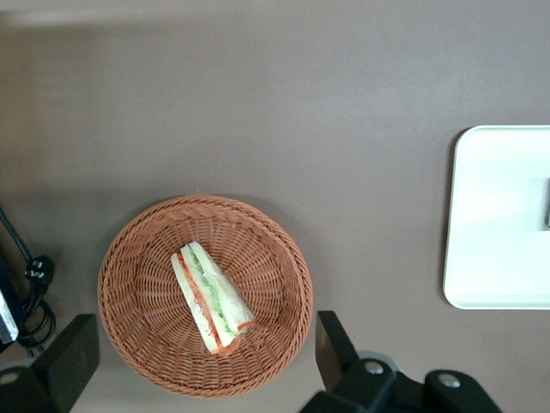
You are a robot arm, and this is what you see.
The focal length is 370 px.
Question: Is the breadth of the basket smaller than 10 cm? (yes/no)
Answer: No.

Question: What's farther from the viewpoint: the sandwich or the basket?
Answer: basket

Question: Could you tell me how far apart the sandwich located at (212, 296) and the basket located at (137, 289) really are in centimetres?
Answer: 13.6

